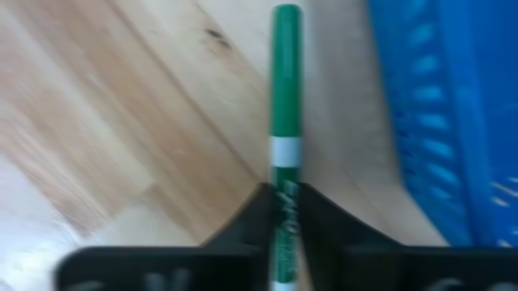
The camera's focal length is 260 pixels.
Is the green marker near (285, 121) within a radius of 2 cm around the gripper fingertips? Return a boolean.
false

